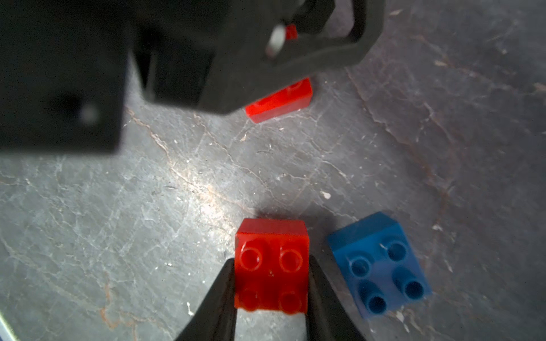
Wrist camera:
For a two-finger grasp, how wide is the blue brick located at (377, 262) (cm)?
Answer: 3.1
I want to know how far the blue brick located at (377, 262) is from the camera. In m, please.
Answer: 0.085
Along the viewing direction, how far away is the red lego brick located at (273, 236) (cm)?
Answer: 8.4
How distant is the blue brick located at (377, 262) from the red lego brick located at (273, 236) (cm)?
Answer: 4.8
